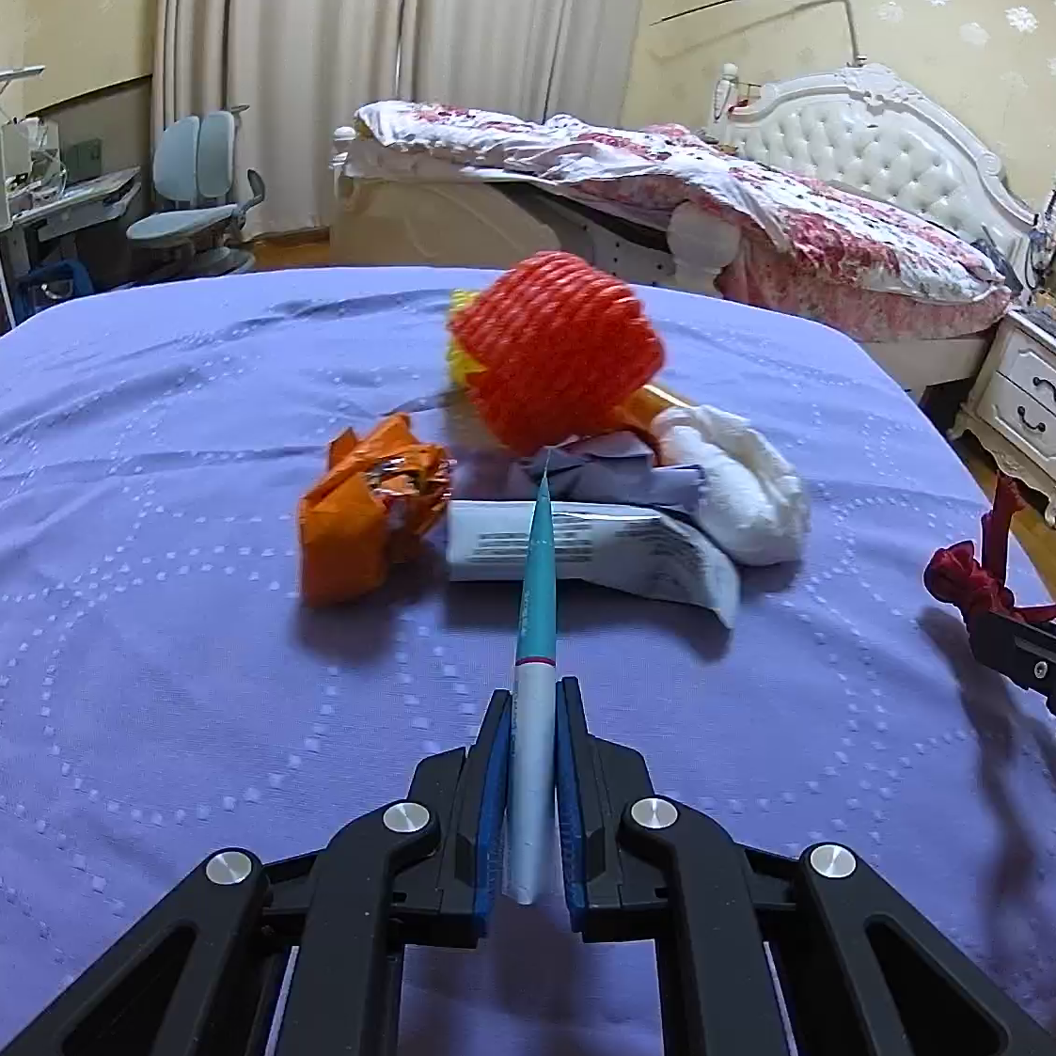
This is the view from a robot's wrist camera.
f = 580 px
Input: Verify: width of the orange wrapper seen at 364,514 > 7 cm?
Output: No.
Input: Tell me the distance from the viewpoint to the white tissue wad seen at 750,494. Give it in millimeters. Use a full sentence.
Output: The white tissue wad seen at 750,494 appears at a camera distance of 187 mm.
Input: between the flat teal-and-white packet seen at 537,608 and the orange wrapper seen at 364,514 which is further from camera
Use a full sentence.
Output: Of the flat teal-and-white packet seen at 537,608 and the orange wrapper seen at 364,514, the one farther from the camera is the orange wrapper.
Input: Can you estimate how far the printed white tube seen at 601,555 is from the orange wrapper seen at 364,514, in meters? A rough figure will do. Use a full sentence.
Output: The distance separating the orange wrapper seen at 364,514 and the printed white tube seen at 601,555 is roughly 0.07 m.
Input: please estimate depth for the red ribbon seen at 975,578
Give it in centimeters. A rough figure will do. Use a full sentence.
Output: The depth of the red ribbon seen at 975,578 is 16 cm.
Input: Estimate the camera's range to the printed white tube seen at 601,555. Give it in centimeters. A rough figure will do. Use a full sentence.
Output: The printed white tube seen at 601,555 lies at roughly 17 cm from the camera.
